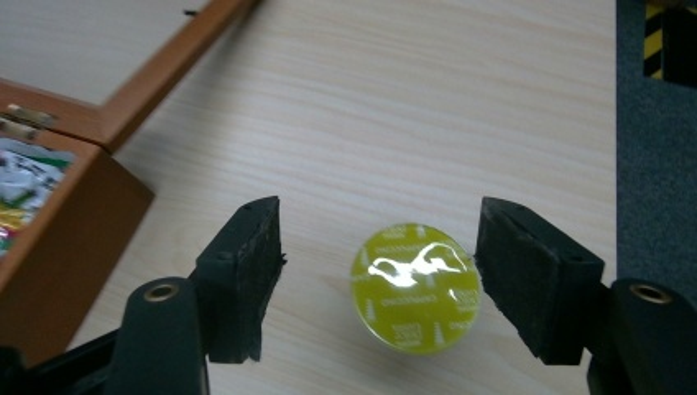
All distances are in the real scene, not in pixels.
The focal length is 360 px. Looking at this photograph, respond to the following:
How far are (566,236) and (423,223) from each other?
0.399ft

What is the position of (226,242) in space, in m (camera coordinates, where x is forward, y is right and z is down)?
(0.073, -0.025, 0.009)

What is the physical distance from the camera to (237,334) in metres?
0.069

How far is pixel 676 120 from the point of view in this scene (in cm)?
91.8

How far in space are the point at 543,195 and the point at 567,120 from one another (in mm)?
57

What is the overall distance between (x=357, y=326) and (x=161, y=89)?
0.509 ft

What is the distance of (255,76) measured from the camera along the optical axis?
0.238 metres

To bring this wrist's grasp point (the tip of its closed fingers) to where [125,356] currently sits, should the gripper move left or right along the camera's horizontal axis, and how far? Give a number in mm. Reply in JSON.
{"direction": "left", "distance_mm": 41}

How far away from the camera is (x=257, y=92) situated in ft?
0.763

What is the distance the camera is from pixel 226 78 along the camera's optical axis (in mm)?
238

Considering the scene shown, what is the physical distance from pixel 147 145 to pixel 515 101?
23.1 cm

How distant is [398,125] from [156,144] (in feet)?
0.486

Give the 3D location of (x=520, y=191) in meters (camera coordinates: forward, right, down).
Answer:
(0.201, 0.098, -0.004)

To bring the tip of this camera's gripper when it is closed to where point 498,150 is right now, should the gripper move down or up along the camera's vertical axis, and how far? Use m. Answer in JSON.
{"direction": "up", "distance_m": 0.037}

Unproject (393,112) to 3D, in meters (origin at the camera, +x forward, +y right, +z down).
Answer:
(0.225, 0.029, -0.054)

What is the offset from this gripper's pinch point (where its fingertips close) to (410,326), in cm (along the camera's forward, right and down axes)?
(2.2, 1.5, 4.0)

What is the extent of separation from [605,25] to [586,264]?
270 millimetres

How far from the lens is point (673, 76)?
97.7cm

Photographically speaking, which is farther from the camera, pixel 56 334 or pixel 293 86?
pixel 293 86

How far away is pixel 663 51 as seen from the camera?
39.99 inches

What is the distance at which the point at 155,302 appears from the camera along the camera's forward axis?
0.201 feet

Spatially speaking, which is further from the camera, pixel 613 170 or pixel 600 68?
pixel 600 68

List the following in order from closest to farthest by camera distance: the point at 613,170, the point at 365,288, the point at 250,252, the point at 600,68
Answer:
the point at 250,252, the point at 365,288, the point at 613,170, the point at 600,68

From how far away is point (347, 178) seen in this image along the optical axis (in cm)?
20.6

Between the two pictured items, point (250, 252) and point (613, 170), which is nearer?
point (250, 252)

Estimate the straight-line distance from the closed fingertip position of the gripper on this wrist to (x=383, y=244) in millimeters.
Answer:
37

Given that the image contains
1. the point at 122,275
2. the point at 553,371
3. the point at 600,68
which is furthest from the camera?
the point at 600,68
